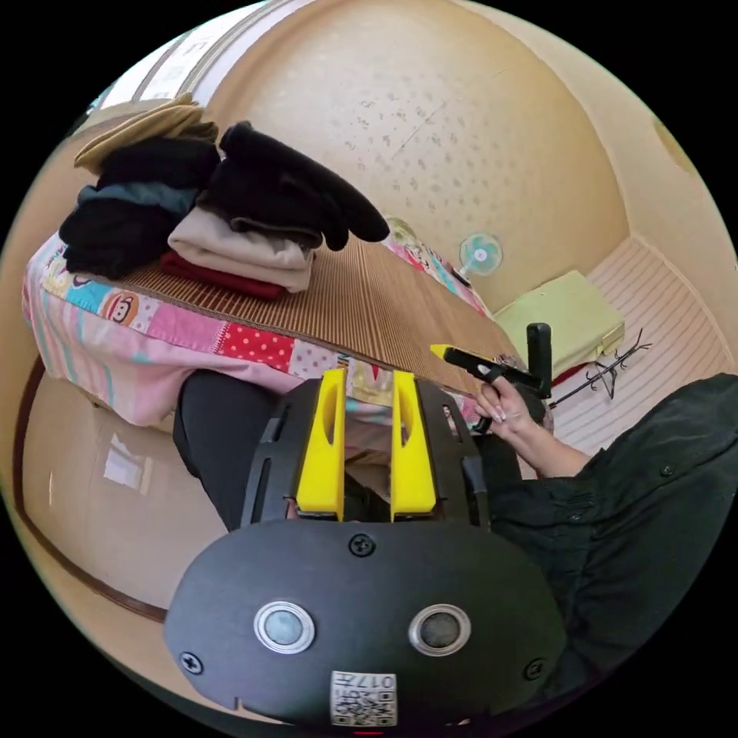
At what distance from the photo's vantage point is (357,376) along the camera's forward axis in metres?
0.381

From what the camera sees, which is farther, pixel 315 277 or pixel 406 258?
pixel 406 258

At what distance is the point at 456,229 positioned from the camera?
1569 mm

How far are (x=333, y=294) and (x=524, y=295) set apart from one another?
104.99 inches

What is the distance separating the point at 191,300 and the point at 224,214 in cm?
14.2

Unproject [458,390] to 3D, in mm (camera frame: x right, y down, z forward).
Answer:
(230, 36, 546)

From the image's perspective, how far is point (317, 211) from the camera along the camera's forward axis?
251 mm

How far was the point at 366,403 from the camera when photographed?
38.3 cm

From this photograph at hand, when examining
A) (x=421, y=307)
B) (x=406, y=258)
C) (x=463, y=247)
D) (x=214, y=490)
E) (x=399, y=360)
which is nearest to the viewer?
(x=214, y=490)

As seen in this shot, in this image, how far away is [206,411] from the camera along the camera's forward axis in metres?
0.236

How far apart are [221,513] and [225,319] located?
0.271 metres

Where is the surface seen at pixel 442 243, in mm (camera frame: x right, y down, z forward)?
(638, -1196, 1677)

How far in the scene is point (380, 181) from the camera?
124.2 centimetres

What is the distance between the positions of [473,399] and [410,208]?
64.99 inches

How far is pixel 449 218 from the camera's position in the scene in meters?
1.492

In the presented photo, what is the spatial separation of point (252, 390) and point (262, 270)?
0.190 metres

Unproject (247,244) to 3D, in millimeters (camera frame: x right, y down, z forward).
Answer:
(-185, -197, 257)

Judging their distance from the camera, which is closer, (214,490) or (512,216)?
(214,490)

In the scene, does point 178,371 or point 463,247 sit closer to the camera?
point 178,371

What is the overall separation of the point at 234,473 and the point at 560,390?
3.002m

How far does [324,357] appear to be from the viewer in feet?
1.160

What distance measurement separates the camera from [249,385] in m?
0.271

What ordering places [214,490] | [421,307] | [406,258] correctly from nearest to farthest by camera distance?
[214,490] < [421,307] < [406,258]
